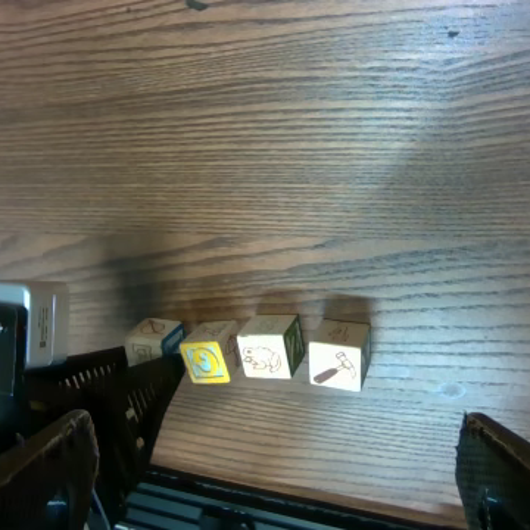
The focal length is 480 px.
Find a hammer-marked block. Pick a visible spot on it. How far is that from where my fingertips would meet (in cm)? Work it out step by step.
Where the fingertips would meet: pixel (273, 438), depth: about 9.5 cm
Hammer-marked block: pixel (339, 362), depth: about 27.0 cm
Ahead = object depth - fingertip depth = 27.0 - 9.5 = 17.5 cm
Right of the fingertips: about 3.7 cm
Down from the fingertips: about 2.2 cm
Straight-line distance = sqrt(ahead^2 + right^2 + down^2) = sqrt(17.5^2 + 3.7^2 + 2.2^2) = 18.0 cm
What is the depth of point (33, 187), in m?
0.345
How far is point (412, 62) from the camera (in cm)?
23.1
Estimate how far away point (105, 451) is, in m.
0.245
